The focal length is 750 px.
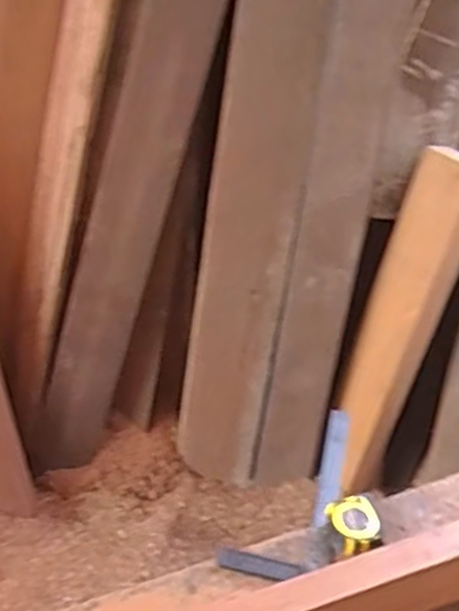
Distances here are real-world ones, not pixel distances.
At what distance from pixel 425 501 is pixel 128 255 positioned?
0.568 metres

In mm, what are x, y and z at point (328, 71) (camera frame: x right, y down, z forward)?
(147, -347, 1103)

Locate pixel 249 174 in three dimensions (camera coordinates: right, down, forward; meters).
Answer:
(0.030, -0.204, 1.154)

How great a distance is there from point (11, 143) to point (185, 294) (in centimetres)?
36.4

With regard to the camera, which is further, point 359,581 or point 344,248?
point 344,248

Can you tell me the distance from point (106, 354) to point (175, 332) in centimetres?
12.1

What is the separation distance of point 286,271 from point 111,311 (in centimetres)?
29.1

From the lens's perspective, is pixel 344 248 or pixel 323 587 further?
pixel 344 248

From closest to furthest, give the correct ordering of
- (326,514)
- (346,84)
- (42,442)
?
1. (326,514)
2. (346,84)
3. (42,442)

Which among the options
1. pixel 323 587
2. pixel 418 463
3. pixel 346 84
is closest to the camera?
pixel 323 587

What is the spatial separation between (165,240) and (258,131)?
225mm

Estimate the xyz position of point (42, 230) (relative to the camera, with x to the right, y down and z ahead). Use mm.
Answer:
(-284, -115, 1135)

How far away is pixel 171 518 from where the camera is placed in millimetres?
1325

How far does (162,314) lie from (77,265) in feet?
0.531

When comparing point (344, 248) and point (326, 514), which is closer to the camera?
point (326, 514)

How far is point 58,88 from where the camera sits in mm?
1051

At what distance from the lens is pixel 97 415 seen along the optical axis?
4.201 ft

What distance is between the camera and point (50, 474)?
1.295 metres

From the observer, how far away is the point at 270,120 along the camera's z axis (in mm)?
1130

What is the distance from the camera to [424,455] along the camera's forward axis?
1395 mm

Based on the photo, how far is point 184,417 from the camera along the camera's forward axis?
1.339 m

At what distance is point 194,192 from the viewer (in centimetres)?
116.4

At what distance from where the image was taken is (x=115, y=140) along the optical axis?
109.9 centimetres
